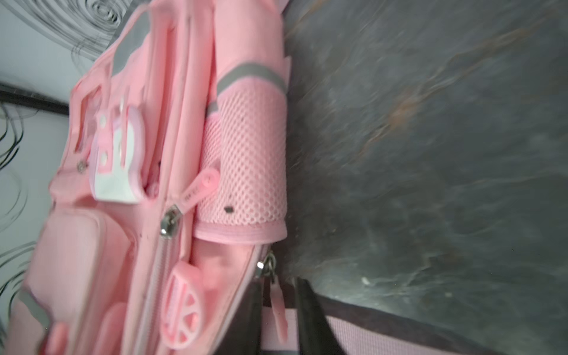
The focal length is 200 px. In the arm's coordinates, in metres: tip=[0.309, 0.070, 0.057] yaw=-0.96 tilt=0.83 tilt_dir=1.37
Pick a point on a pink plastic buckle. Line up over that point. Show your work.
Pink plastic buckle: pixel (182, 303)
Going straight down, the gripper lands at: (318, 262)
Gap right in the image ≈ -0.045 m
Gap up in the image ≈ -0.011 m
Image right, in the arm's axes = (cos(yaw), sin(yaw)) = (cos(-0.96), sin(-0.96)) = (0.574, -0.819)
Image up, in the arm's axes = (-sin(yaw), cos(yaw)) = (0.819, 0.574)
Move = gap right × image right + gap up × image up = -0.045 × (0.574, -0.819) + (-0.011) × (0.819, 0.574) = (-0.035, 0.031) m
Goal = tip + move = (0.309, 0.070) + (-0.035, 0.031) = (0.274, 0.101) m
Length of the move = √((-0.035)² + 0.031²) = 0.047 m
Already lined up (within 0.02 m)? 0.047 ≥ 0.02, so no
